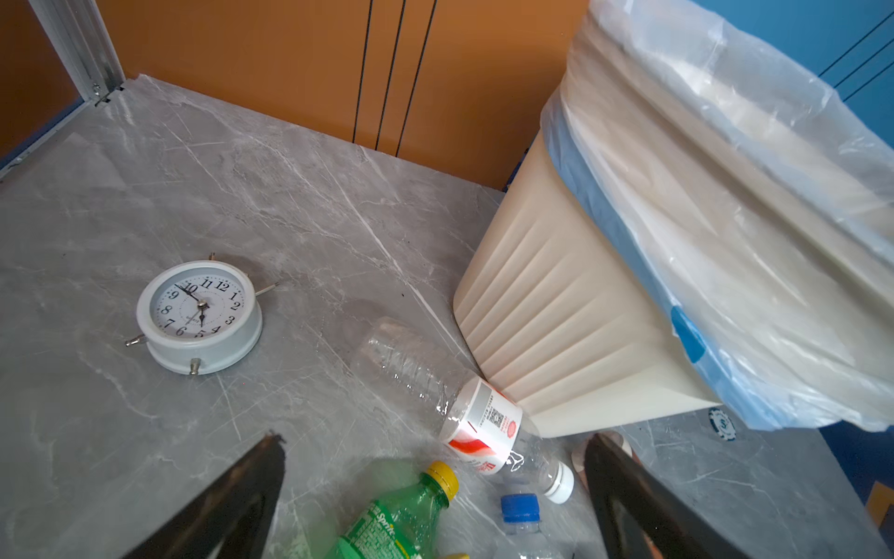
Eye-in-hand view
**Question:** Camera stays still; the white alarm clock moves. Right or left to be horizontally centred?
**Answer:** right

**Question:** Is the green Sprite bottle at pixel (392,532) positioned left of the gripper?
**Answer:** yes

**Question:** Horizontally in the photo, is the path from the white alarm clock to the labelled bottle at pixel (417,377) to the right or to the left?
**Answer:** right

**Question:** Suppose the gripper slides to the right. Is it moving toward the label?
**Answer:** yes

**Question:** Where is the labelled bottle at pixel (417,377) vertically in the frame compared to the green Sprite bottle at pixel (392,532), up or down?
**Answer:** up

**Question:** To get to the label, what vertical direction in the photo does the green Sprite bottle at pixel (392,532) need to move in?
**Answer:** up

